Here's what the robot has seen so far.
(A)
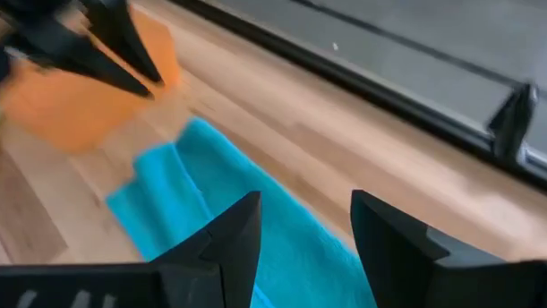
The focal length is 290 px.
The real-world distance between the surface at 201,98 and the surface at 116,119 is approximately 104mm.
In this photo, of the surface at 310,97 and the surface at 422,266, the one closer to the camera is the surface at 422,266.
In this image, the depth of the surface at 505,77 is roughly 1369mm.
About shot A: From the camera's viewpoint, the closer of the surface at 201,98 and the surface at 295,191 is the surface at 295,191.
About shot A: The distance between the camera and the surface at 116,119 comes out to 354mm.
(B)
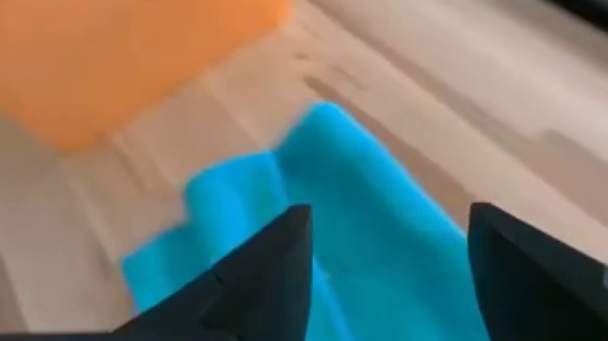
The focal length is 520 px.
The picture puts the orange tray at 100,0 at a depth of 382mm.
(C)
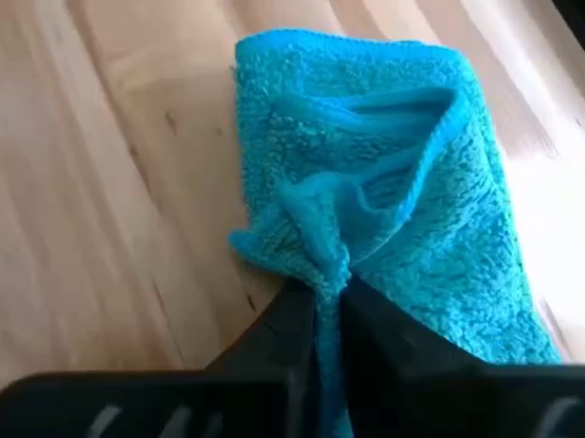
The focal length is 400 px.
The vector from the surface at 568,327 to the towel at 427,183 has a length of 77mm.
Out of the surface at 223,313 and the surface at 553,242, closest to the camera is the surface at 223,313.
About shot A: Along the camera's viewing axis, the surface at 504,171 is 268mm out.
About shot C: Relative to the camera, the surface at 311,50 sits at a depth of 123mm.
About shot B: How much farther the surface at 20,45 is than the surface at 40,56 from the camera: 114mm.
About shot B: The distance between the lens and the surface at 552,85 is 258mm.
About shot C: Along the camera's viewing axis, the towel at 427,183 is 116mm out.
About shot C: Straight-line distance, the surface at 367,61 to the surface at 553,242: 96mm.
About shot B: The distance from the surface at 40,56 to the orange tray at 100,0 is 147mm.
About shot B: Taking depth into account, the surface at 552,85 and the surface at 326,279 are 154mm apart.
